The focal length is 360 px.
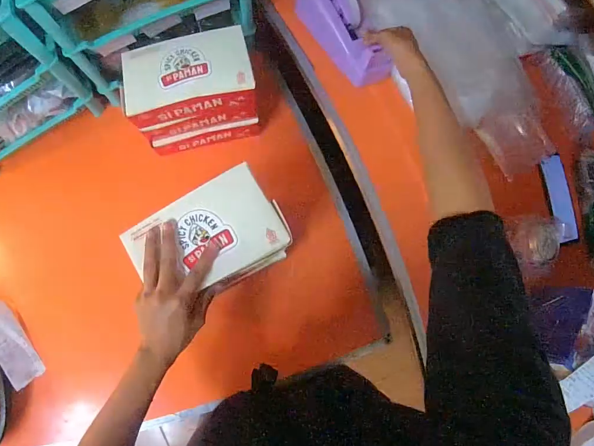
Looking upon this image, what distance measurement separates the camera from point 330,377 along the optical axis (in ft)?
1.44

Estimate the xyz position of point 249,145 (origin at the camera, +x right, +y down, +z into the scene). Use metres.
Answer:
(-0.083, -0.145, 0.659)

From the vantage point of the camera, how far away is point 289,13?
558 mm

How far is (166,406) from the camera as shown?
20.31 inches

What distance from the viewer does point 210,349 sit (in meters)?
0.56

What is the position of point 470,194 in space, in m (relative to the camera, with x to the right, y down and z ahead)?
(0.185, -0.036, 0.352)

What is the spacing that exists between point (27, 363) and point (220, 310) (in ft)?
1.29

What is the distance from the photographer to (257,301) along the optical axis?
1.921ft

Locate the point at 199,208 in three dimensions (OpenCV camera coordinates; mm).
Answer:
(-113, -18, 414)

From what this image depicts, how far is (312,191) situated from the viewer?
2.040ft

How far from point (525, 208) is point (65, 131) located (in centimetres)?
83.1

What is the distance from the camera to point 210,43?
1.468ft

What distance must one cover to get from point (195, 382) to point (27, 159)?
0.56 meters

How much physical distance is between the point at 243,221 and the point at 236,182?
0.05 metres

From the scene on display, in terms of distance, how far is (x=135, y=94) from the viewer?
0.44 meters

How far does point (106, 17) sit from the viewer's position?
1.579 ft
